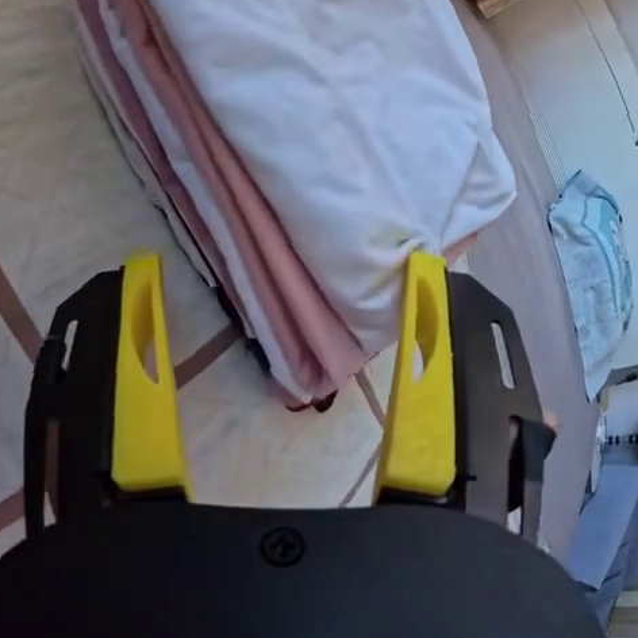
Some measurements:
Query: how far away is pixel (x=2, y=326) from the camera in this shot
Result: I'd say 0.130 m.
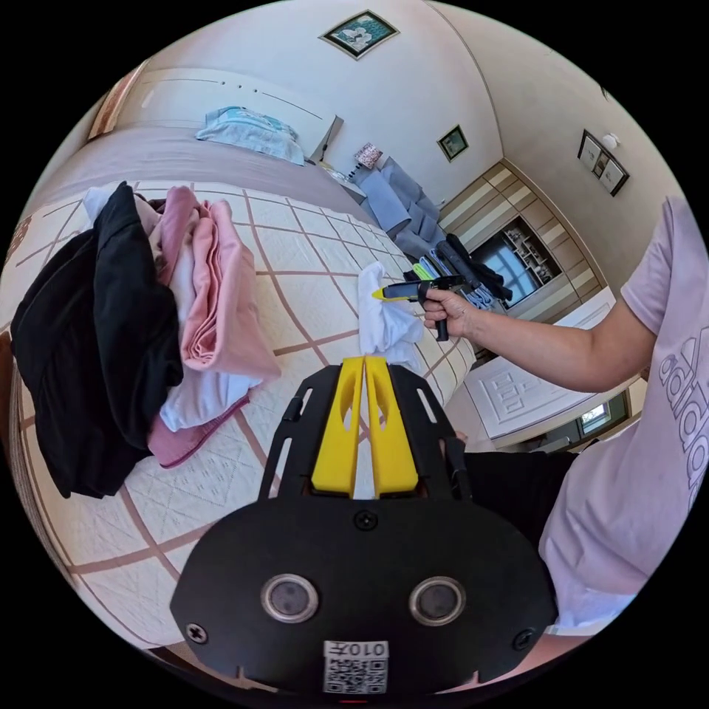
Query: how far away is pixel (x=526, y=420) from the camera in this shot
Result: I'd say 1.795 m.
